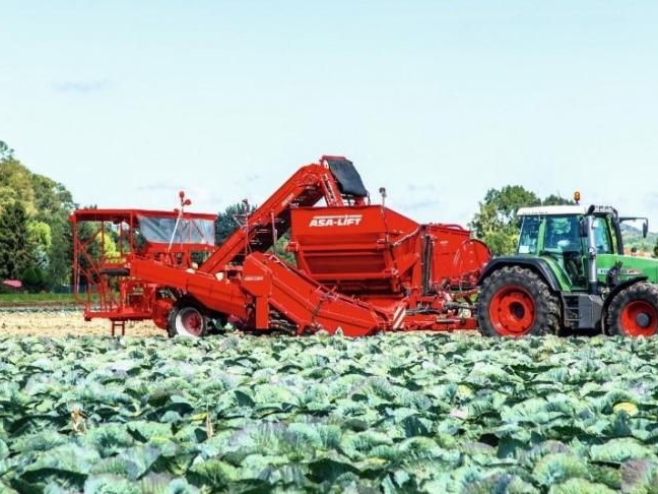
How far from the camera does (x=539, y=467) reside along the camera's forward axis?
548 cm

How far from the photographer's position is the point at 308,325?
64.3ft

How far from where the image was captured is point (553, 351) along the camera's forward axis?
565 inches

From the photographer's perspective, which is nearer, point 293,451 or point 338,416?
point 293,451

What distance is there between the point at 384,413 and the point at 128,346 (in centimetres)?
903

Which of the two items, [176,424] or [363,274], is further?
[363,274]

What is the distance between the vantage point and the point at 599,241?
18335 mm

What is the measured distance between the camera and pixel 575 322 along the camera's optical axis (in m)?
18.0

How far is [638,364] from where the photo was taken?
1197cm

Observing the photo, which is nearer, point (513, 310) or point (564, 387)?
point (564, 387)

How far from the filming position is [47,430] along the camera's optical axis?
7.19 metres

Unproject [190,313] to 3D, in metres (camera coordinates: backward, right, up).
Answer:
(-21.31, -2.62, -1.26)

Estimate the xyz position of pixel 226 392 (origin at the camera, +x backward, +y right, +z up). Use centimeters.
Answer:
(-891, -81, -115)

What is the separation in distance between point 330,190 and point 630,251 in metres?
5.53

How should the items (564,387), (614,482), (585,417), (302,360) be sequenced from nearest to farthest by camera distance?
(614,482)
(585,417)
(564,387)
(302,360)

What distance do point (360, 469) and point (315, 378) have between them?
190 inches

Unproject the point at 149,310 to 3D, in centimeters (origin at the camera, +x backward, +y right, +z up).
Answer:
(-2178, -347, -123)

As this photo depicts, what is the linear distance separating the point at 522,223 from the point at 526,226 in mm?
169

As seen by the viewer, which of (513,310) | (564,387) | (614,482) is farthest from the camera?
(513,310)

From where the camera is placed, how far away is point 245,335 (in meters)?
20.3

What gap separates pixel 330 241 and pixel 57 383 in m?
10.8

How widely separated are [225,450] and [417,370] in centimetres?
522

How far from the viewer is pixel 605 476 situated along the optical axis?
5.42 meters
